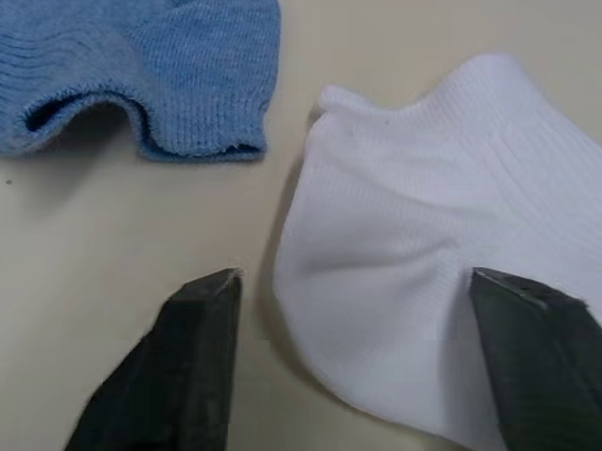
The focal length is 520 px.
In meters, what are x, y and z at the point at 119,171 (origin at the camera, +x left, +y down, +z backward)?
(0.042, -0.012, -0.119)

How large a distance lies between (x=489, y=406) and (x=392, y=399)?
0.016 m

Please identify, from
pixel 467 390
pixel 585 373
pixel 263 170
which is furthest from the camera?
pixel 263 170

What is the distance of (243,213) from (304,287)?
1.12 inches

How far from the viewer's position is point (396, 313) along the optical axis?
0.305 feet

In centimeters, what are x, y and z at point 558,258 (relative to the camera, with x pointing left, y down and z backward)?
(-5.2, 0.7, -10.3)

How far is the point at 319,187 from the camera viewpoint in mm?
101

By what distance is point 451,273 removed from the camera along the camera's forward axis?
9.8 cm

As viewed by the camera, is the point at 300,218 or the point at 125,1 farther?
the point at 125,1

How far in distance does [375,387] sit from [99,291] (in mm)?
57

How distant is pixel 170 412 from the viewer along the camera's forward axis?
0.193ft

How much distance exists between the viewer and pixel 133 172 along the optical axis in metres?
0.119

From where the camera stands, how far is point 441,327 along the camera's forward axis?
0.092 metres

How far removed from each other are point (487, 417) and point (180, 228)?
71 mm

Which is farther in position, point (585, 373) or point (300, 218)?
point (300, 218)

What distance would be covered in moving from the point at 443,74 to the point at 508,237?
6.1cm

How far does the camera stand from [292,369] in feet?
0.315

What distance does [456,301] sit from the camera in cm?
9.5

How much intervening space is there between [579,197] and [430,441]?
0.196 ft

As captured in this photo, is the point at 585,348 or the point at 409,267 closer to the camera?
the point at 585,348

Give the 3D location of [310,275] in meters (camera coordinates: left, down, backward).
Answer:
(-0.002, 0.009, -0.095)

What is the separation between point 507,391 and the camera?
0.078 meters

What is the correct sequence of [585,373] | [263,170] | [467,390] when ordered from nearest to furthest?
[585,373] < [467,390] < [263,170]
